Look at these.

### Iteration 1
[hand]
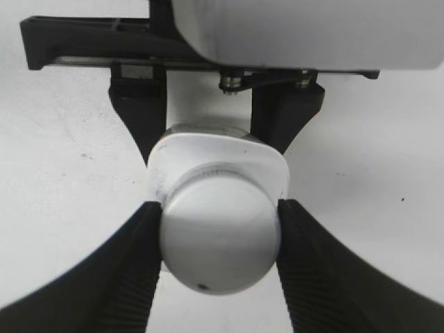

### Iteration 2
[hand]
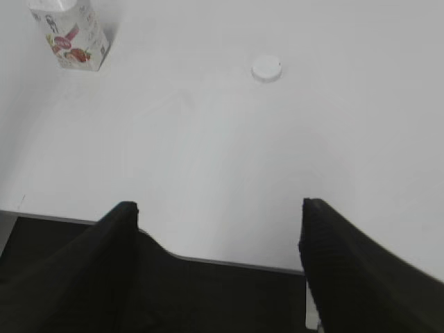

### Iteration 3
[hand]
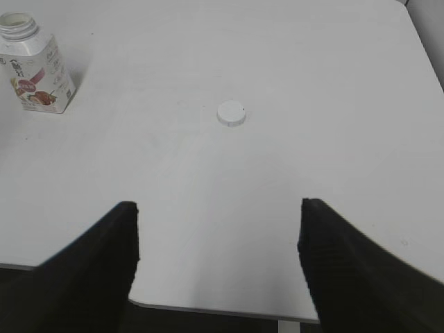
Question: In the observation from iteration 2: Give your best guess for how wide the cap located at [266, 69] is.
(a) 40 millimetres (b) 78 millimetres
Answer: (a)

